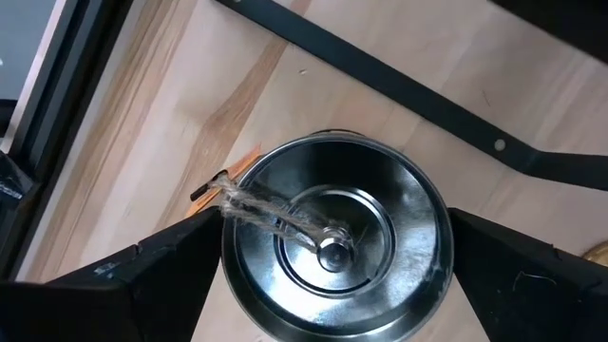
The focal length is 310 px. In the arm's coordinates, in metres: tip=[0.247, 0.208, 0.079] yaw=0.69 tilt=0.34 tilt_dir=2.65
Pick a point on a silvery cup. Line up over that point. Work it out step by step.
Silvery cup: at (334, 249)
Going straight down, the gripper lands at: (334, 228)
Error right in the picture ≈ 0.001 m
Error up in the picture ≈ -0.002 m
Picture right, in the arm's axes = (cos(yaw), sin(yaw)) = (cos(0.69), sin(0.69)) = (0.771, 0.637)
Picture up, in the arm's axes = (-sin(yaw), cos(yaw)) = (-0.637, 0.771)
Move = error right × picture right + error up × picture up = 0.001 × (0.771, 0.637) + (-0.002) × (-0.637, 0.771) = (0.002, -0.001) m
New position = tip + move = (0.247, 0.208) + (0.002, -0.001) = (0.249, 0.207) m
Distance to move = √(0.002² + (-0.001)²) = 0.002 m
Lined up already (within 0.02 m)? 0.002 < 0.02, so yes
